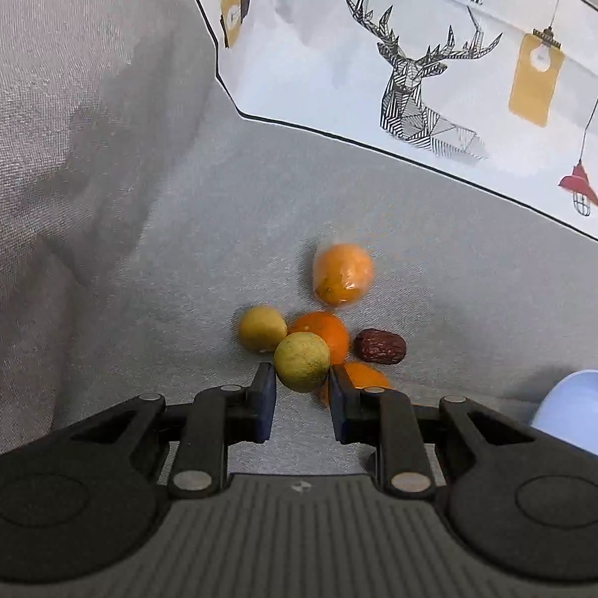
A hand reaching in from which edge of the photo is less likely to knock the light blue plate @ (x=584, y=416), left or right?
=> left
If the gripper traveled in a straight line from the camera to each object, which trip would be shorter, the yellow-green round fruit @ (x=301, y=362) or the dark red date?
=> the yellow-green round fruit
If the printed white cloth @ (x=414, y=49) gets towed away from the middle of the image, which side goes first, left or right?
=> right
